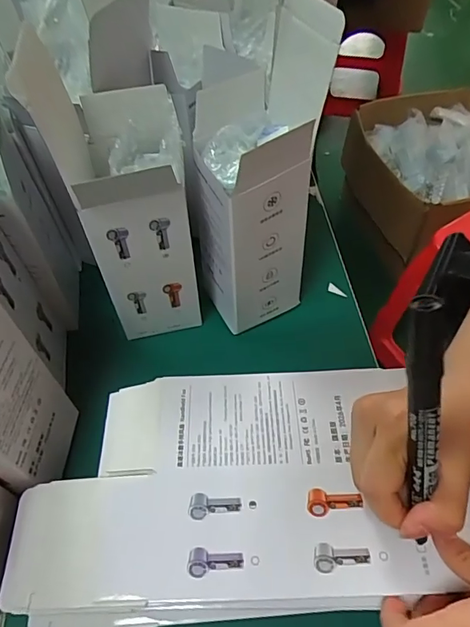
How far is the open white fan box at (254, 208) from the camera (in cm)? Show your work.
Edges: (258, 67), (237, 334)
Physical size ≈ 21.9 cm
Size in pixels = sqrt((258 - 237)^2 + (334 - 67)^2) = 268 px
Focal length ≈ 460 px
Distance from the camera = focal length * physical size / size in pixels = 460 * 21.9 / 268 = 37.6 cm
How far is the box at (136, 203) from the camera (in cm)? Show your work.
Edges: (116, 90), (144, 337)
Physical size ≈ 19.7 cm
Size in pixels = sqrt((144 - 116)^2 + (337 - 90)^2) = 249 px
Distance from the camera = focal length * physical size / size in pixels = 460 * 19.7 / 249 = 36.4 cm
